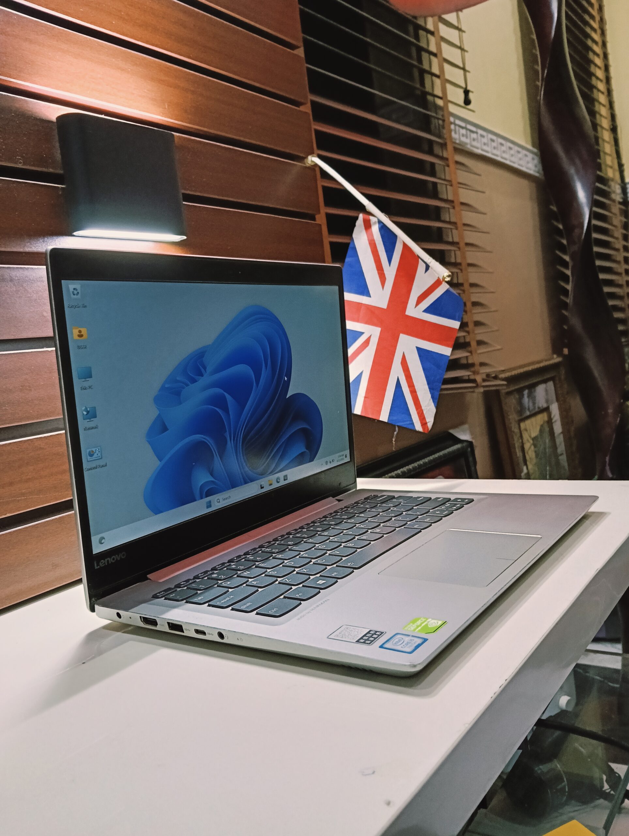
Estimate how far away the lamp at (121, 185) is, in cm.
55.8
